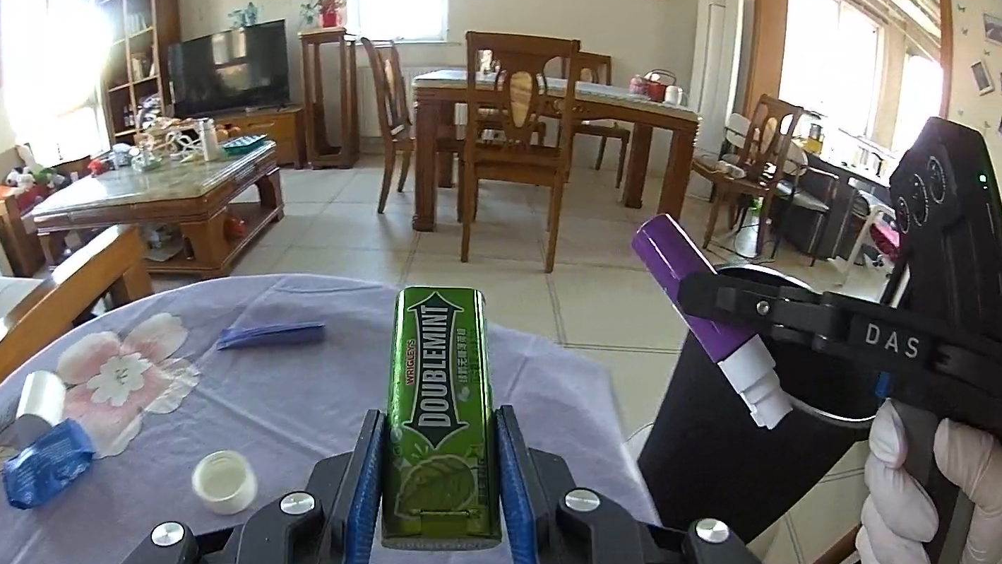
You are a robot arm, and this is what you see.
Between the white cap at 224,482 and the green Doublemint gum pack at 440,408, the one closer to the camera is the green Doublemint gum pack.
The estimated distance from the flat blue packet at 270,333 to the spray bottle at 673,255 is 0.29 meters.
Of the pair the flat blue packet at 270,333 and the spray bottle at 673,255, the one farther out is the flat blue packet.
